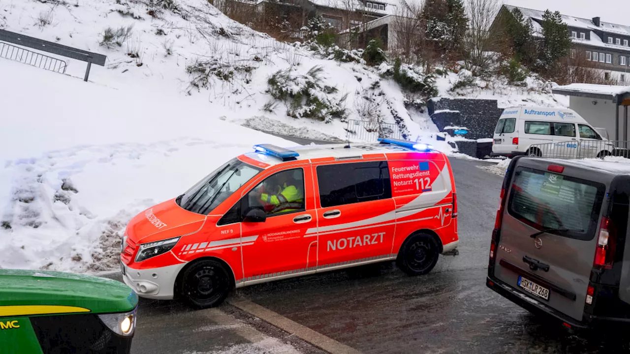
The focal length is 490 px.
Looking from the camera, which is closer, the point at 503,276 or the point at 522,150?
the point at 503,276

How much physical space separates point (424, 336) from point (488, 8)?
33.6 m

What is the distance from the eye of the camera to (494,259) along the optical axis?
228 inches

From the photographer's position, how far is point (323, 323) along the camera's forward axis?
552 cm

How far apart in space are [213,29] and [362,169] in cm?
2192

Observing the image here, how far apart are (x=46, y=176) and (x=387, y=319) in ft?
22.0

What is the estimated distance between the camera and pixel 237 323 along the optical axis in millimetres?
5492

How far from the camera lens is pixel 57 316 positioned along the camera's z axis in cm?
273

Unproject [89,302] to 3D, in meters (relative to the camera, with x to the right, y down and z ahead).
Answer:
(-1.32, 0.74, 2.85)

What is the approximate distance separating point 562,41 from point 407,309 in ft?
129

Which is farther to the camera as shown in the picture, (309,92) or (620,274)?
(309,92)

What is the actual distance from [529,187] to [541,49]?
126ft

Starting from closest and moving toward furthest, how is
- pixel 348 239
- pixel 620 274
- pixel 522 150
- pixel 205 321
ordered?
pixel 620 274, pixel 205 321, pixel 348 239, pixel 522 150

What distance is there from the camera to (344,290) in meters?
6.57

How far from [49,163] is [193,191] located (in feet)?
13.3

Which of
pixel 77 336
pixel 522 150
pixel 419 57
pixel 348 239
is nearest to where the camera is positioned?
pixel 77 336

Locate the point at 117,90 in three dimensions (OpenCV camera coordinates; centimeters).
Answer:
(-638, -279, 1567)

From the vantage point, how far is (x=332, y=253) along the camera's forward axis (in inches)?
253

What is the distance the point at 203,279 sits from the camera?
5809 mm

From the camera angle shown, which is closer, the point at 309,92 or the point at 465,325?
the point at 465,325

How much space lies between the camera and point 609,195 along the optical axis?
448cm

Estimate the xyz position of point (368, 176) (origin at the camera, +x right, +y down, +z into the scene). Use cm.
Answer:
(74, -1, 675)

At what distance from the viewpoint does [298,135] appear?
21.0 m
